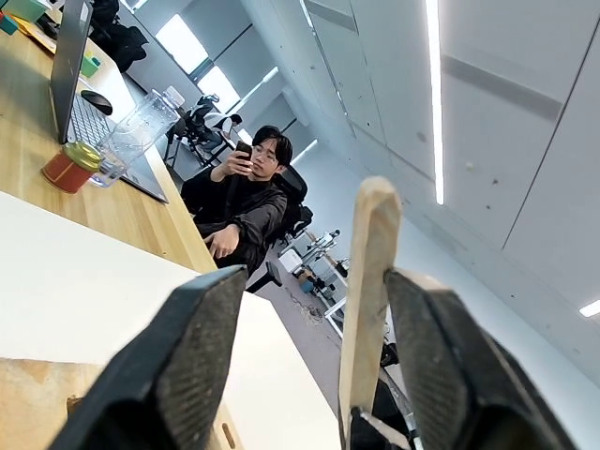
### Looking at this photo, what's the depth of point 51,311?
Options: 27.5 cm | 17.1 cm | 10.6 cm | 44.3 cm
27.5 cm

### Check whether the distance from the camera to point 186,226 exceeds 29 cm.
Options: No | Yes
Yes

### I need to know which is nearer the camera, point 104,314 or point 157,219.
Options: point 157,219 | point 104,314
point 104,314

### Which would the camera see as farther away: point 181,273 or point 198,247?
Options: point 198,247 | point 181,273
point 198,247

### Give me the range from the camera to point 194,369.
Options: 2.7 cm | 1.8 cm | 4.1 cm | 6.3 cm
6.3 cm

### distance point 181,273 and point 194,369
Options: 50.8 cm | 12.3 cm | 25.0 cm | 6.0 cm
50.8 cm

